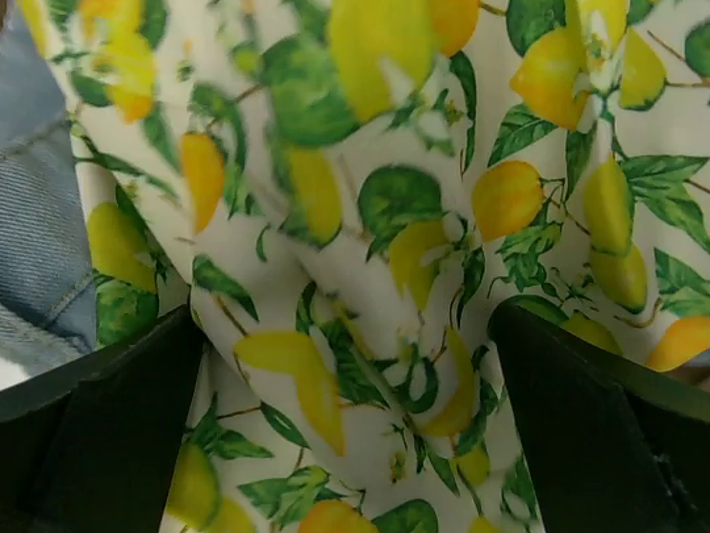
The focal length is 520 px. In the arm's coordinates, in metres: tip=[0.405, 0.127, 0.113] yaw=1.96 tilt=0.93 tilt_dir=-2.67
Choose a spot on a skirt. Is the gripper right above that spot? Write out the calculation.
Skirt: pixel (375, 88)
Going straight down, the gripper lands at: (348, 318)
Error right in the picture ≈ 0.011 m
Error up in the picture ≈ 0.050 m
Picture right, in the arm's axes = (cos(yaw), sin(yaw)) = (cos(1.96), sin(1.96)) = (-0.379, 0.925)
Picture up, in the arm's axes = (-sin(yaw), cos(yaw)) = (-0.925, -0.379)
Move = error right · picture right + error up · picture up = 0.011 · (-0.379, 0.925) + 0.050 · (-0.925, -0.379) = (-0.050, -0.009) m
Goal = tip + move = (0.405, 0.127) + (-0.050, -0.009) = (0.355, 0.118) m
Length of the move = √((-0.050)² + (-0.009)²) = 0.051 m
Lined up (within 0.02 m)? 0.051 ≥ 0.02, so no
